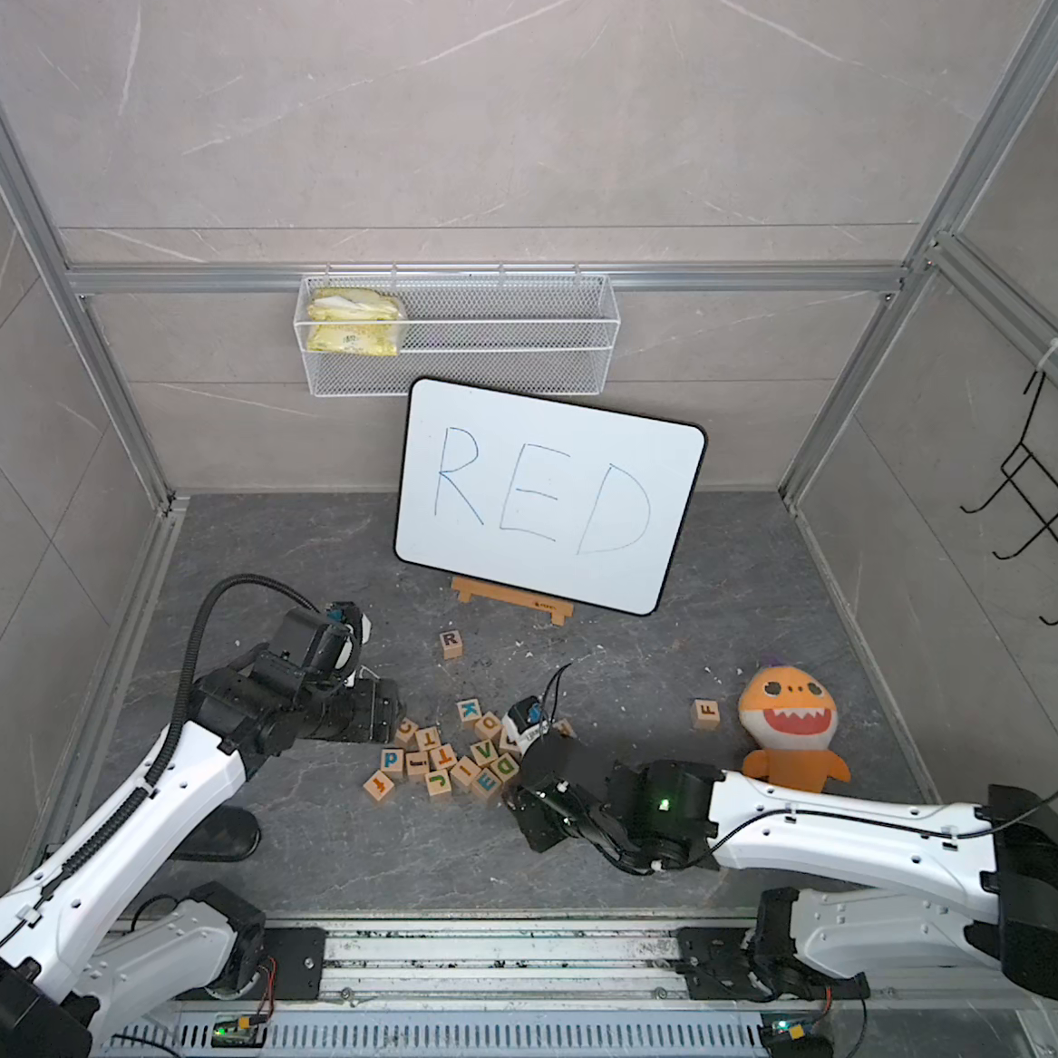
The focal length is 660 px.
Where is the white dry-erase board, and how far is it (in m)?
(504, 488), 0.981 m
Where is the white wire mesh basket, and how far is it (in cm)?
(368, 333), 88.8 cm
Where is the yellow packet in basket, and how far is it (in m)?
(354, 323), 0.888 m
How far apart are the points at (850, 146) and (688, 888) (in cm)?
94.3
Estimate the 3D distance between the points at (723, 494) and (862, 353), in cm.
32.0
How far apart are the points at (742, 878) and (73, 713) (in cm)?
96.2
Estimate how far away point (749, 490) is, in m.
1.251
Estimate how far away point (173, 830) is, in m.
0.475
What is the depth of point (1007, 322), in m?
0.772
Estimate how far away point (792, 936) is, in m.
0.634
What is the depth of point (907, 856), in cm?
45.0
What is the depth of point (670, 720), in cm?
94.8
